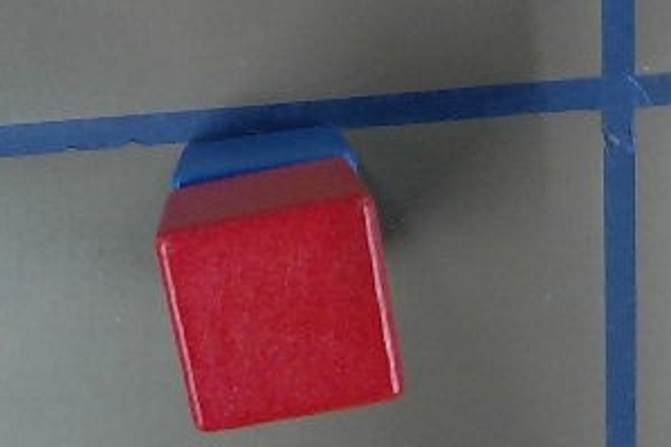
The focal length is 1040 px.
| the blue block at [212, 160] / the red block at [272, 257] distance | 64 mm |
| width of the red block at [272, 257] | 49 mm |
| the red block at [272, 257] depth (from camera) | 232 mm |
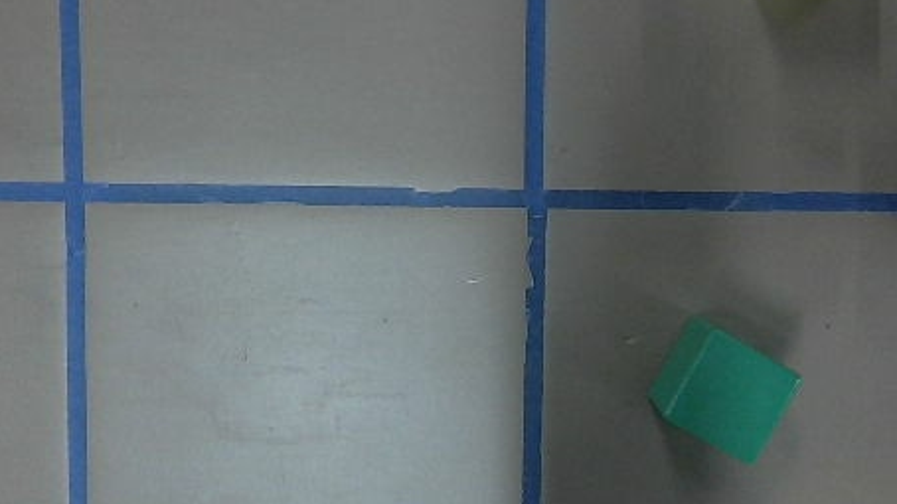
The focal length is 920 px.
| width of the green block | 60 mm |
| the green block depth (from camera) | 429 mm |
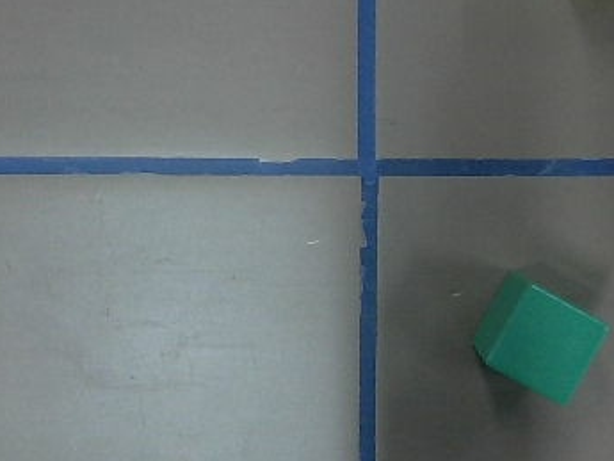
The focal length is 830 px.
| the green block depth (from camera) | 428 mm |
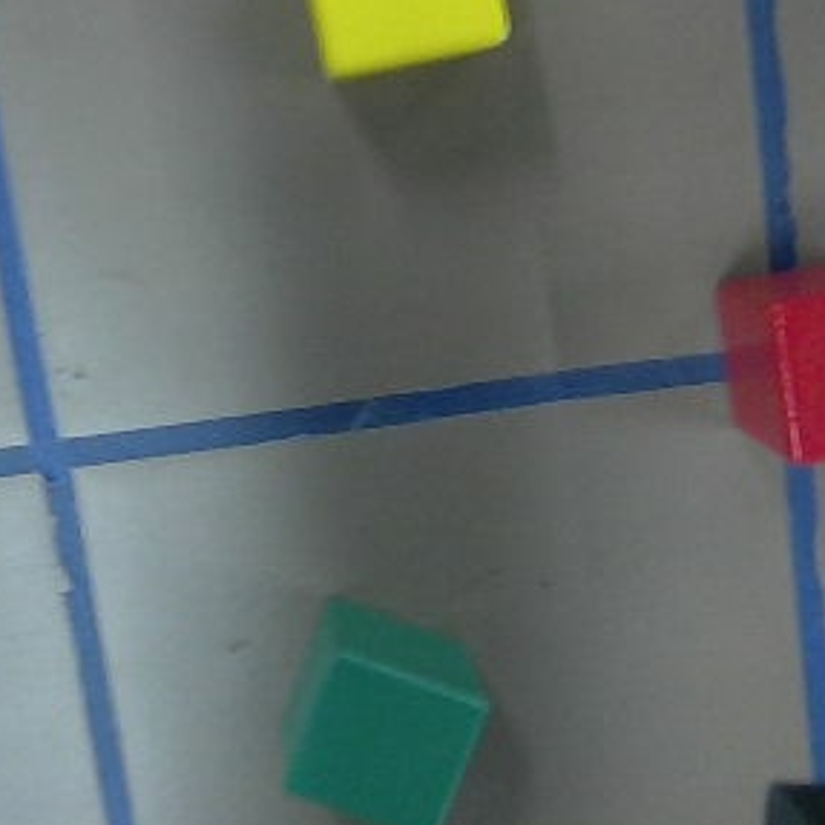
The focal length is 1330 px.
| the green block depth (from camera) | 394 mm |
